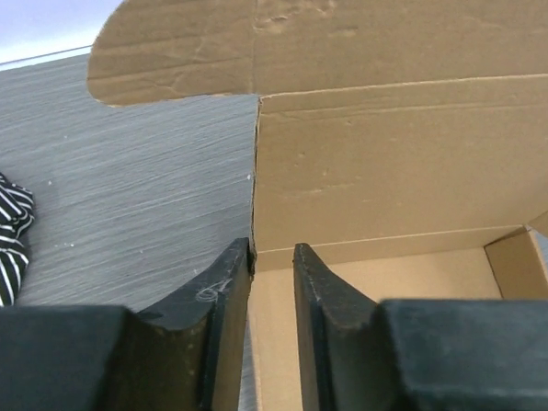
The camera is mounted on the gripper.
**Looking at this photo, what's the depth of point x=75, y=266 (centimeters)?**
33.7 centimeters

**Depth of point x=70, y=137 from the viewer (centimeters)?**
38.2 centimeters

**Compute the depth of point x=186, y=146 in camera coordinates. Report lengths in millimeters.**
391 millimeters

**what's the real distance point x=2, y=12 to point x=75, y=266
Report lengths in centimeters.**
28.0 centimeters

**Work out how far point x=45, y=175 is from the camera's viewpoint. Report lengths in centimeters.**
36.5 centimeters

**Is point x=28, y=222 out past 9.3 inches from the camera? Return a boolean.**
true

